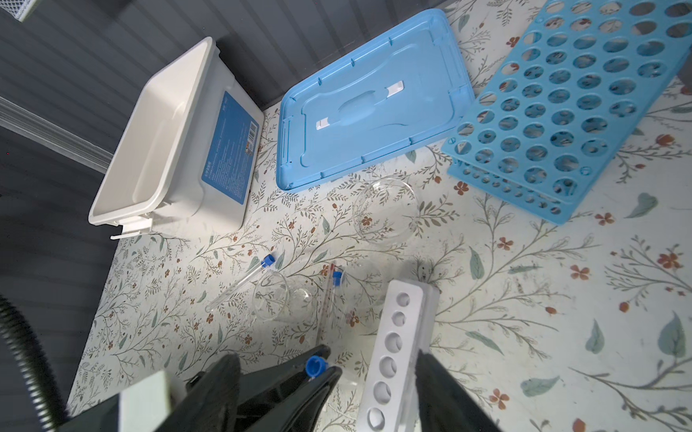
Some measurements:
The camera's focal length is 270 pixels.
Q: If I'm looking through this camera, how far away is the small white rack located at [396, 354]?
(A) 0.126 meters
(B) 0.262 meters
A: B
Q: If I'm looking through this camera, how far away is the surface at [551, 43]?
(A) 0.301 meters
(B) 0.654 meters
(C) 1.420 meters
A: A
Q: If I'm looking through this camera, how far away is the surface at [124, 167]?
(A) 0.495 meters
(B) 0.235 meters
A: A
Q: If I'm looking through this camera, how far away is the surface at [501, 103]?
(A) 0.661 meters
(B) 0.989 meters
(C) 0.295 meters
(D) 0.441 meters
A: C
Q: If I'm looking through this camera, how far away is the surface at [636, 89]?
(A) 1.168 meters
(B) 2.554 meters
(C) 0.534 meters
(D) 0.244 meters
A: D
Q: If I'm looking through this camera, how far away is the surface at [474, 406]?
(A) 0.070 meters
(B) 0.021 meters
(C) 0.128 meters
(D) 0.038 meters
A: A
